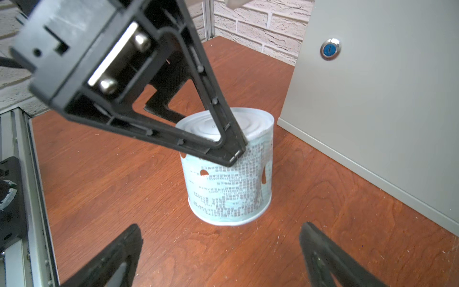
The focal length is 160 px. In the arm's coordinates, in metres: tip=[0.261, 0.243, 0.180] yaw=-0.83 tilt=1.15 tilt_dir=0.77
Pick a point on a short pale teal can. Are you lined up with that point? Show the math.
Short pale teal can: at (229, 181)
Where the gripper would land, going straight down: (226, 260)
Offset right in the image ≈ 0.007 m
Offset up in the image ≈ 0.024 m
Image right, in the arm's axes = (cos(yaw), sin(yaw)) = (cos(-0.83), sin(-0.83)) = (0.675, -0.738)
Image up, in the arm's axes = (-sin(yaw), cos(yaw)) = (0.738, 0.675)
Move = offset right · image right + offset up · image up = 0.007 · (0.675, -0.738) + 0.024 · (0.738, 0.675) = (0.022, 0.011) m
Goal = tip + move = (0.261, 0.243) + (0.022, 0.011) = (0.283, 0.254) m
Distance to move = √(0.022² + 0.011²) = 0.025 m
Lined up (within 0.02 m)? 0.025 ≥ 0.02, so no
